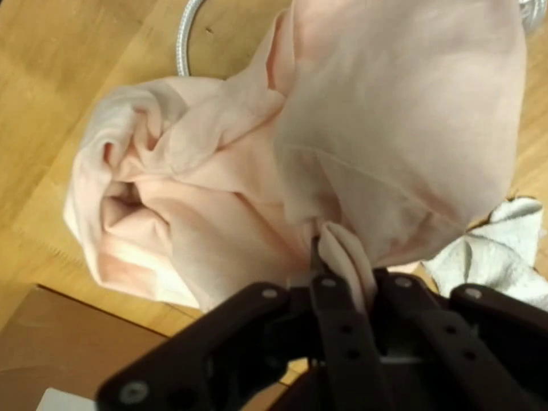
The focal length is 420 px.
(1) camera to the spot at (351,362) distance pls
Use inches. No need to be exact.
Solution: 3 inches.
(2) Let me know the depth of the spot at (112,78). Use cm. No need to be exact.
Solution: 26 centimeters.
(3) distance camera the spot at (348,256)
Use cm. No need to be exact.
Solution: 14 centimeters.
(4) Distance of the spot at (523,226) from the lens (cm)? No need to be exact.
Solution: 31 centimeters.
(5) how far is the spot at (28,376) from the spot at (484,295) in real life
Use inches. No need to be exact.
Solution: 12 inches.
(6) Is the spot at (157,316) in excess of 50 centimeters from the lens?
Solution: No.
